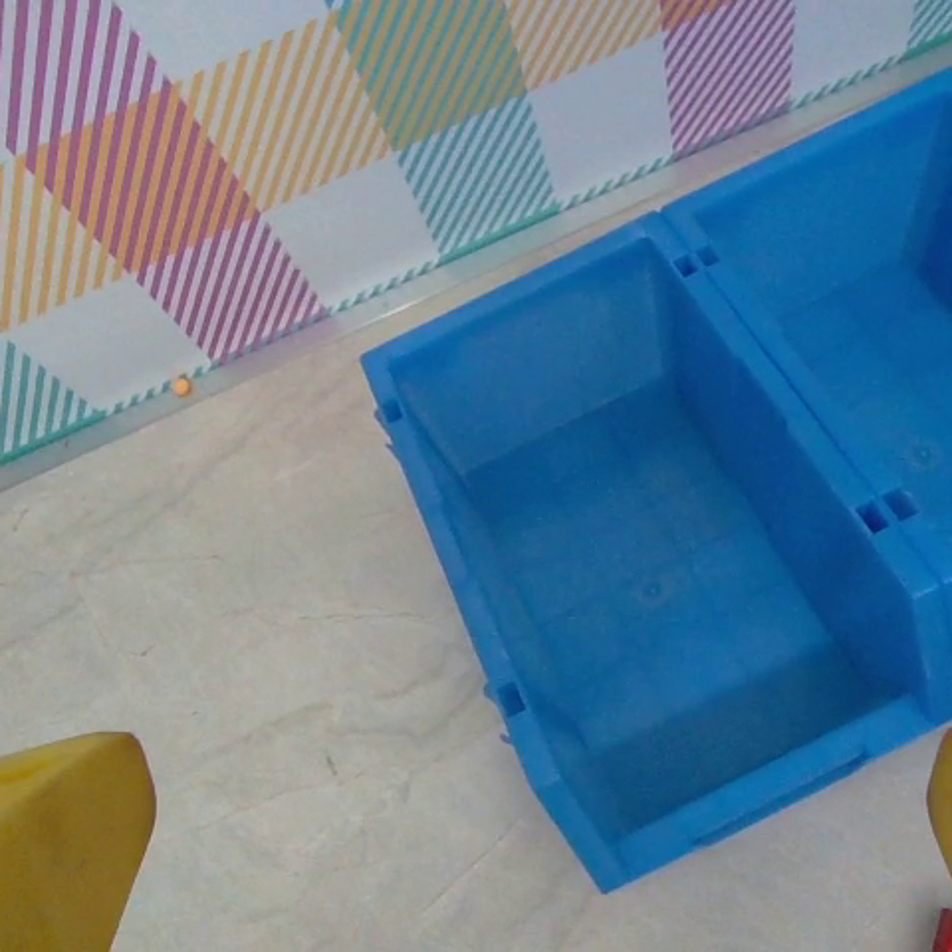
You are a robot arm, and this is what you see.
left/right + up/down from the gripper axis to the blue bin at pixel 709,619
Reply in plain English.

The in-plane displacement from the gripper axis to the blue bin at pixel 709,619 amounts to 3.4 inches to the right and 6.1 inches down.

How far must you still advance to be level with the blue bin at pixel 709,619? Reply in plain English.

Along the tool axis, the blue bin at pixel 709,619 sits beyond the tool tip by 9.5 inches.

